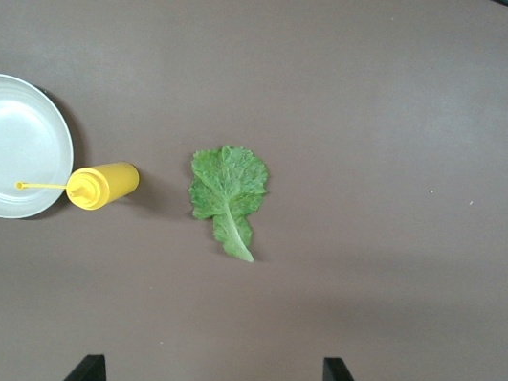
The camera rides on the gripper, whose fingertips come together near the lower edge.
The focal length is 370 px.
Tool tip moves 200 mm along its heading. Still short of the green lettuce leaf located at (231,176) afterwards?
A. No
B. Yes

B.

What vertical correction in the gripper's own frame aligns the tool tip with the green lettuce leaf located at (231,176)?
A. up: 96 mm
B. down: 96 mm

A.

